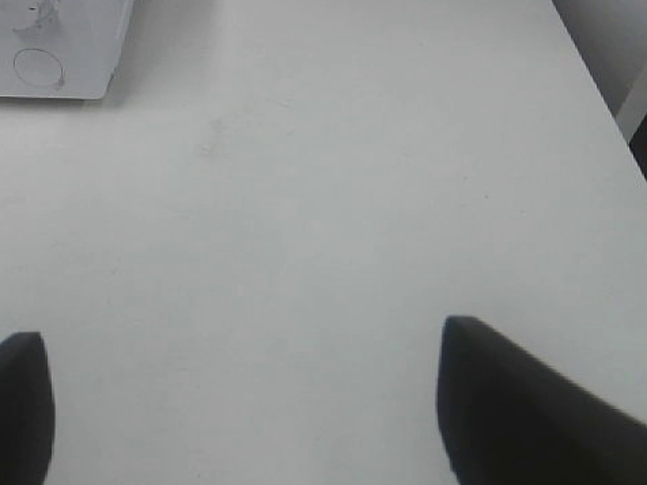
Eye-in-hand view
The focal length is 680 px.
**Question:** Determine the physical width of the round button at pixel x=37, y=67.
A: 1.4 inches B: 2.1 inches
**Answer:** A

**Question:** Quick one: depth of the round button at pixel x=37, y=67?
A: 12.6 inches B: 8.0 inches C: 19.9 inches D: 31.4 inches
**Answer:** C

